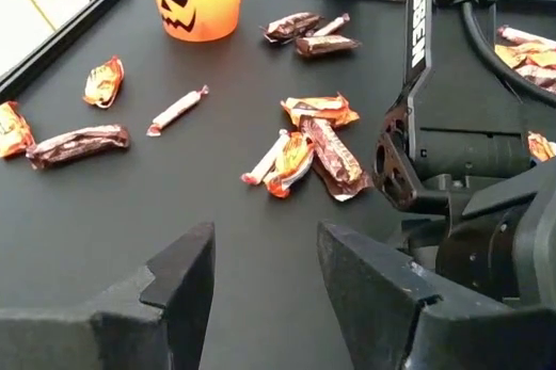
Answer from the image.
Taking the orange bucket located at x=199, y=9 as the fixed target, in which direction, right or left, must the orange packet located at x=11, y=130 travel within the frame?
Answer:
right
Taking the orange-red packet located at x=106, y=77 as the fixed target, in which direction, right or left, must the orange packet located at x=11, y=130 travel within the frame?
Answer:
right
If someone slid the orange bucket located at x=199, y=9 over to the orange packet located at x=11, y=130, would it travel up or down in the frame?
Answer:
down
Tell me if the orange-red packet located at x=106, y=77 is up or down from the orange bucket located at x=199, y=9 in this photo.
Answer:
down
